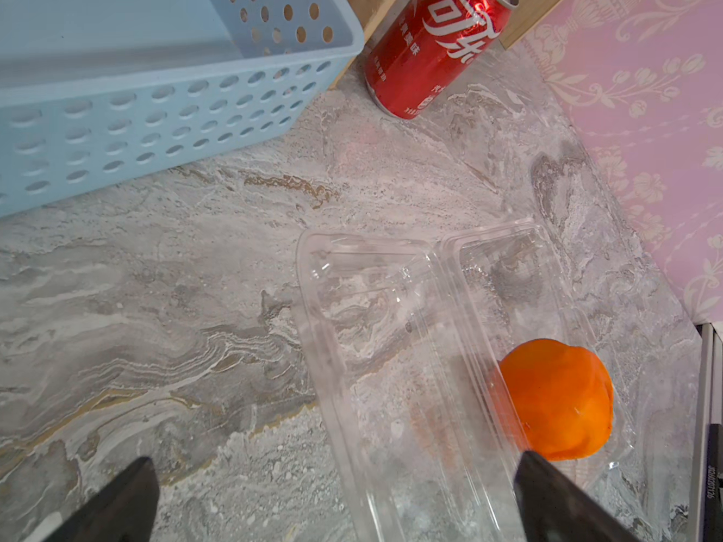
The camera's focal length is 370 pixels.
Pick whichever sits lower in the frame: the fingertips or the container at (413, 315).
the fingertips
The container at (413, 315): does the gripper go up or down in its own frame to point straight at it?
down
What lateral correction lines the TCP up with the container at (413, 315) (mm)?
56 millimeters right
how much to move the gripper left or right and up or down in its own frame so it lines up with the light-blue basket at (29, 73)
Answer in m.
0.153 meters left, then 0.085 meters up
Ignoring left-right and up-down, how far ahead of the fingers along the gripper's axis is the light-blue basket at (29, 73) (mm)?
139 millimeters
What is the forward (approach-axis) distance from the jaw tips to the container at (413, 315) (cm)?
16.4 centimeters
